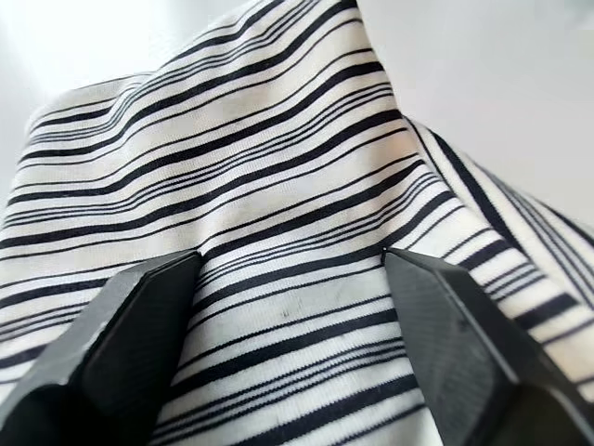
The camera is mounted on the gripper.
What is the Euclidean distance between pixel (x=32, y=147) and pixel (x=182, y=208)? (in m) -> 0.08 m
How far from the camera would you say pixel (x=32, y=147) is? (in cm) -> 12 cm
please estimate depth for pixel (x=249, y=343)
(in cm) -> 8 cm
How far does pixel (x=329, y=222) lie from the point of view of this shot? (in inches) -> 4 in
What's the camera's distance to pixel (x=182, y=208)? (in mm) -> 107 mm
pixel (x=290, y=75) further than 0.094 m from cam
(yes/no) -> yes
